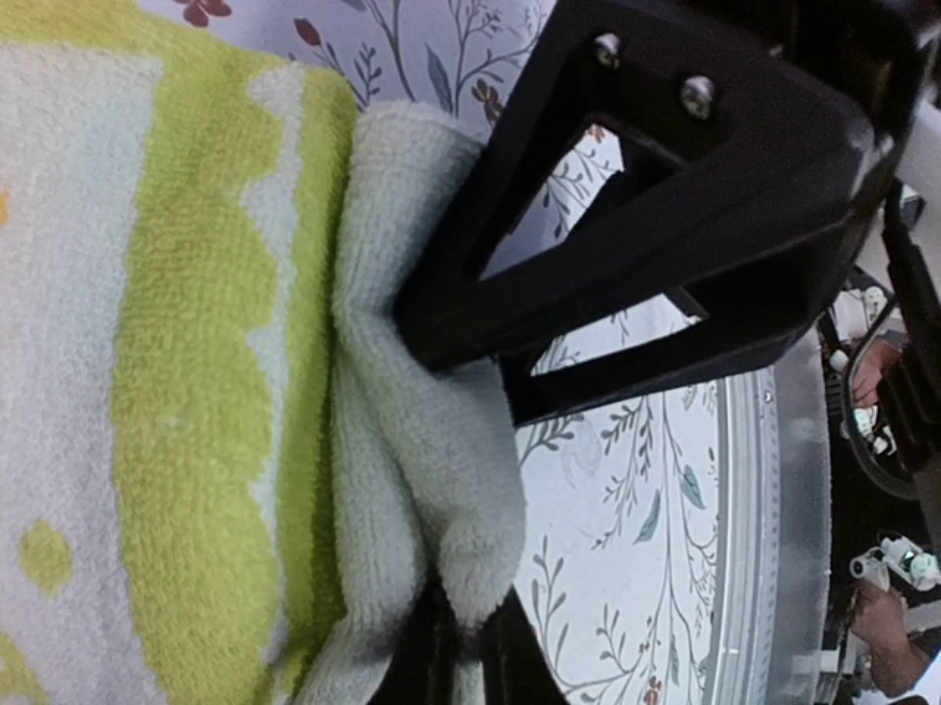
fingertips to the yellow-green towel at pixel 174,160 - 10cm
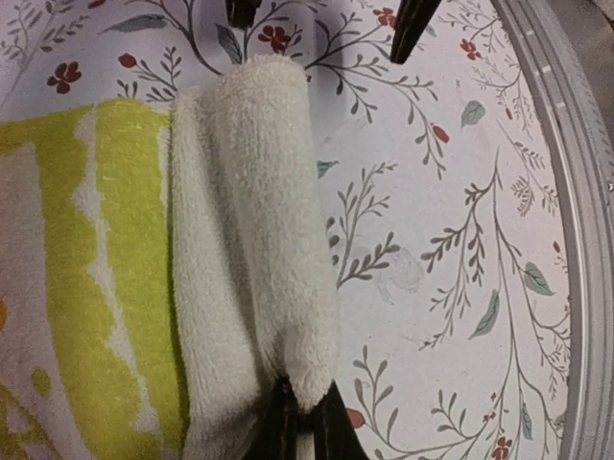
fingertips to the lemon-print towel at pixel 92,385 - 6cm
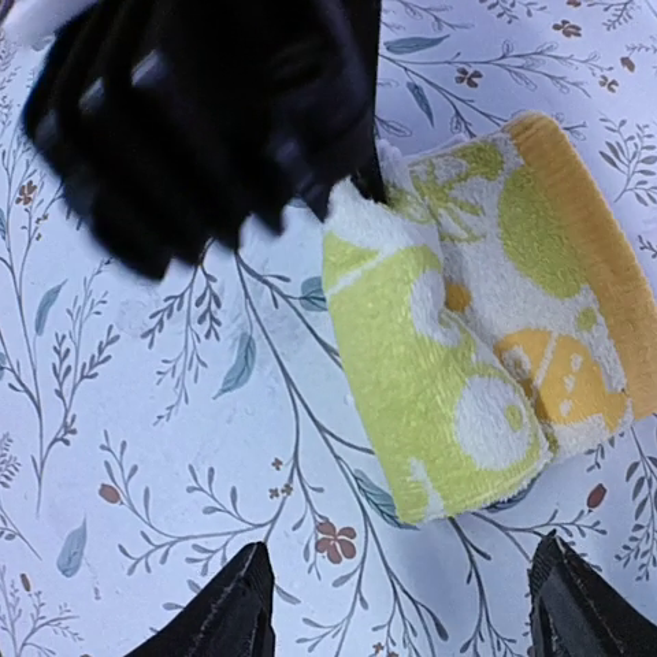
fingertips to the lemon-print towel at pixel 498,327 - 8cm
